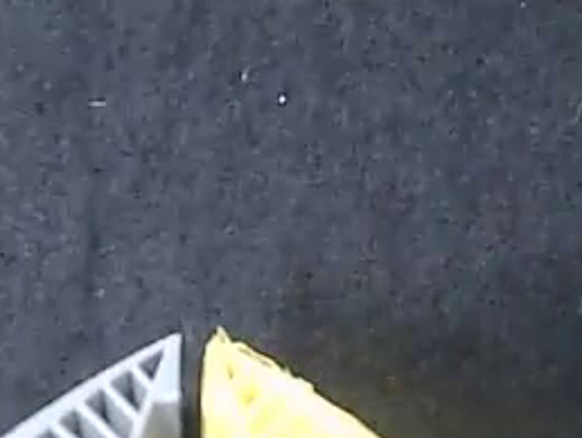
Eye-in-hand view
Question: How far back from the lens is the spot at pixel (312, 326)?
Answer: 5.7 inches

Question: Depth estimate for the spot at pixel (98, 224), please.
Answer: 5.9 inches

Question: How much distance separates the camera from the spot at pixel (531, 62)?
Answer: 5.7 inches

